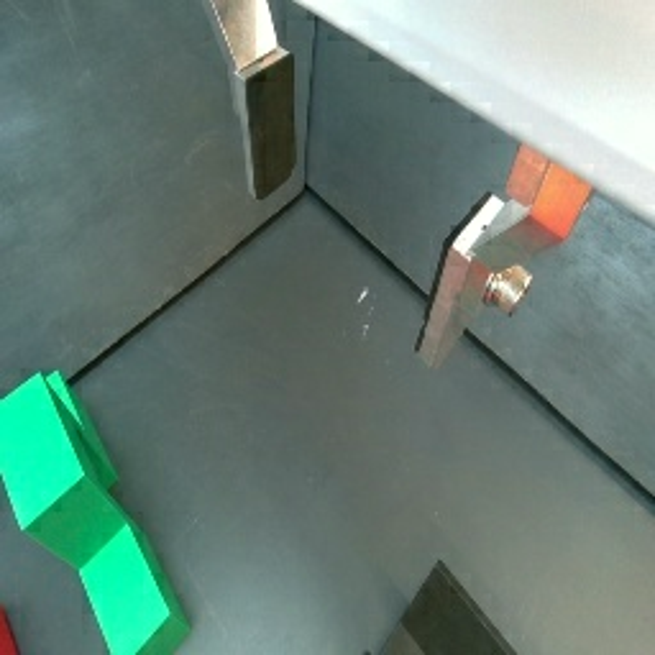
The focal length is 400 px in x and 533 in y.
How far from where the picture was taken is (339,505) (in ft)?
0.939

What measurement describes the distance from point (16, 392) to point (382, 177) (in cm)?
31.1

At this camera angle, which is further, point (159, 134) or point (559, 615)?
point (159, 134)

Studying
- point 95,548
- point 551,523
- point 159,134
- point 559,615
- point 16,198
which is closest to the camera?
point 95,548

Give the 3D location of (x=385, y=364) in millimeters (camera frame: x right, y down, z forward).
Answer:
(55, 22, 341)

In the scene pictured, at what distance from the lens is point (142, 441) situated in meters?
0.309

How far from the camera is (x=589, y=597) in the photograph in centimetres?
25.8

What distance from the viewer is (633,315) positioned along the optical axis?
0.901ft

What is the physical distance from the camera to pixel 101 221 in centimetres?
33.1

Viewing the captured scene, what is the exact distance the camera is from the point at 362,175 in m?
0.398

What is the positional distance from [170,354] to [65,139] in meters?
0.152

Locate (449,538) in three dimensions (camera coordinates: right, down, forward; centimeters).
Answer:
(8.9, 10.8, 27.6)

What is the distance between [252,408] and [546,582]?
0.744 ft

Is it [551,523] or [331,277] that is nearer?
[551,523]

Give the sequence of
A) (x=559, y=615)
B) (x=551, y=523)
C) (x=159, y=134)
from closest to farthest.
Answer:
(x=559, y=615) < (x=551, y=523) < (x=159, y=134)

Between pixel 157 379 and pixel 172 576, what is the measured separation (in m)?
0.121

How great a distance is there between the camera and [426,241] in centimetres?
36.6

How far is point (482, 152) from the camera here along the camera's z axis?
32.0 cm

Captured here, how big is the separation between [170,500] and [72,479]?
0.103 metres

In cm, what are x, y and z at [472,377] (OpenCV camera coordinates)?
(12.8, 3.0, 33.6)

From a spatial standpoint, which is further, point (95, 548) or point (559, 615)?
point (559, 615)

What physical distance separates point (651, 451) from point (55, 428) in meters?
0.379

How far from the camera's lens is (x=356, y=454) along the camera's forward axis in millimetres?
304
